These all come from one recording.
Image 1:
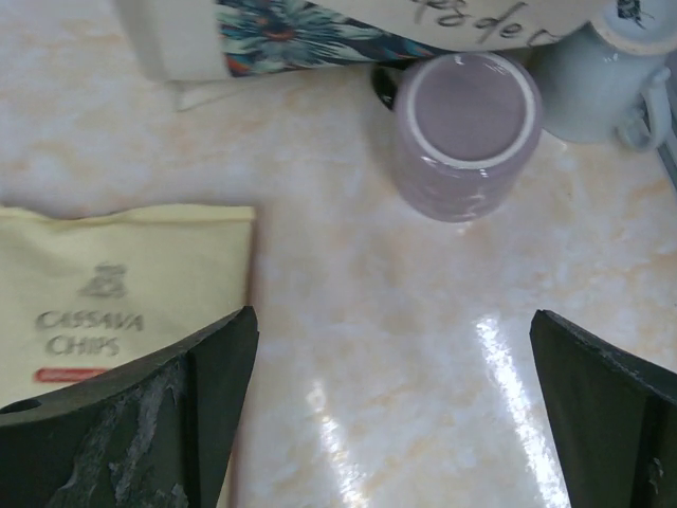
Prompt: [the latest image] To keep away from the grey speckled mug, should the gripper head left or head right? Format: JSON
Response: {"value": "left"}

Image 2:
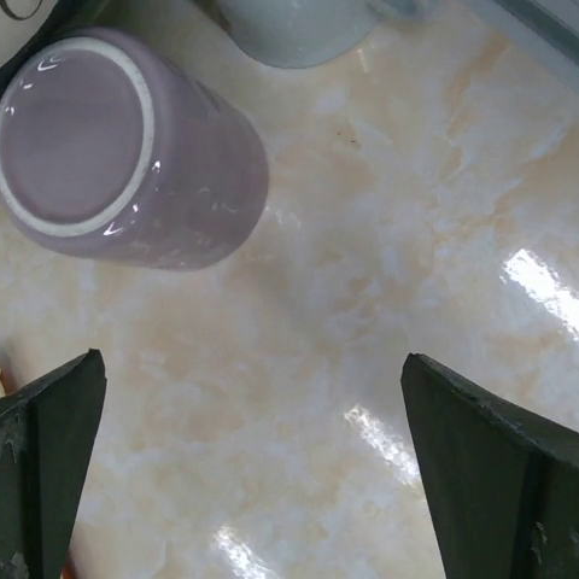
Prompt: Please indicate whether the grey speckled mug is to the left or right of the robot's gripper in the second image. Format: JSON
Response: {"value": "left"}

